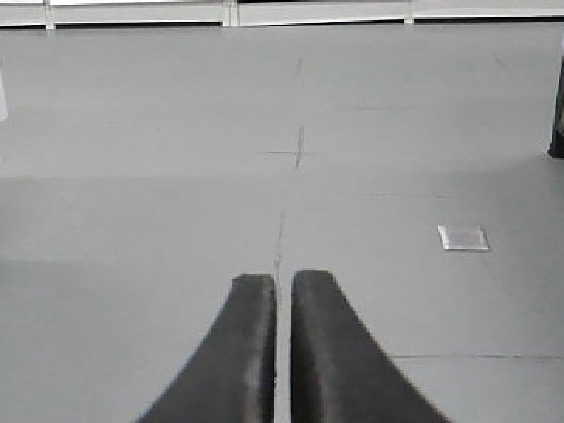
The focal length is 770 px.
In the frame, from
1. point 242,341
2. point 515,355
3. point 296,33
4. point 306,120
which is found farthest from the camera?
point 296,33

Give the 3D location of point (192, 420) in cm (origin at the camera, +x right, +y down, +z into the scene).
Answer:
(-0.9, 2.1, 7.9)

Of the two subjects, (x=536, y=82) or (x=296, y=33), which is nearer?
(x=536, y=82)

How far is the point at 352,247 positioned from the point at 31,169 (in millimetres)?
1088

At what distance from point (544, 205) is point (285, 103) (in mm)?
1107

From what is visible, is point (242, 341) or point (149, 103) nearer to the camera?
point (242, 341)

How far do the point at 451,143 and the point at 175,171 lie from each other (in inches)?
35.58

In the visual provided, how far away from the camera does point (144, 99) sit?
2.94 m

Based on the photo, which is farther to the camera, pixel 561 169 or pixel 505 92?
pixel 505 92

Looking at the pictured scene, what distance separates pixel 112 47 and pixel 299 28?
0.93 m

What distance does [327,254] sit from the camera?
76.13 inches

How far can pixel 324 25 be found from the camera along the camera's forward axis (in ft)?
12.58

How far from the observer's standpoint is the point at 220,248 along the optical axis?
197.1 cm

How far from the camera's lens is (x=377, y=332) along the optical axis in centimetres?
166.2

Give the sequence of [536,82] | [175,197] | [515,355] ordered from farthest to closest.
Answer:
1. [536,82]
2. [175,197]
3. [515,355]

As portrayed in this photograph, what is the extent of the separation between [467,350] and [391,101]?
4.763 ft

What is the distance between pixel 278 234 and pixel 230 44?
178.7 centimetres

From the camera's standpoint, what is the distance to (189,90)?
9.950 feet

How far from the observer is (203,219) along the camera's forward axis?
2101 mm

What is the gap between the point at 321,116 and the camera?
2753 millimetres

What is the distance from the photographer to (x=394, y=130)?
2.62 m

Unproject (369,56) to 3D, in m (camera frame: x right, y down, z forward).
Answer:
(0.387, -0.688, 3.359)

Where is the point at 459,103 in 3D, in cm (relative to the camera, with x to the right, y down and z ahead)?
(65.9, -40.4, 284.1)
